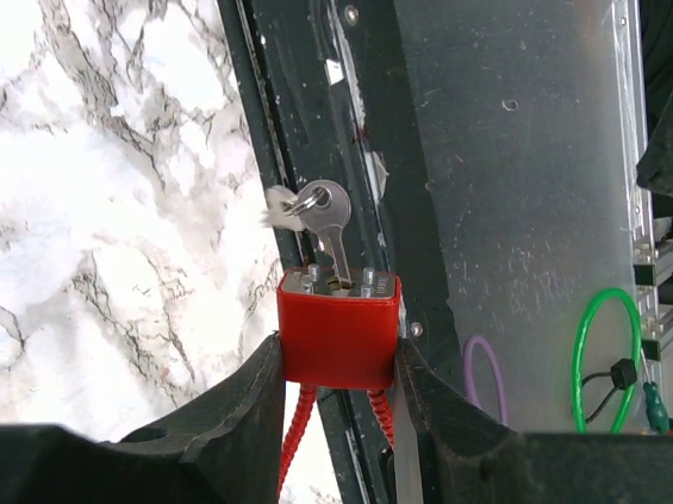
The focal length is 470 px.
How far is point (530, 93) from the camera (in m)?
0.476
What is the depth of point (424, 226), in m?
0.390
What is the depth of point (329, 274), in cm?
13.0
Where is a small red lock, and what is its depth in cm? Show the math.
Position in the image: (337, 333)
Endpoints: (279, 323), (397, 331)
Apparent span = √((397 − 279)² + (331 − 323)²) = 118 px
True span ≈ 3.2 cm
Distance = focal length × true span ÷ apparent span = 470 × 3.2 ÷ 118 = 12.7 cm
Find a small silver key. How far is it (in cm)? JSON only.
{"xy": [326, 215], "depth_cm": 12.7}
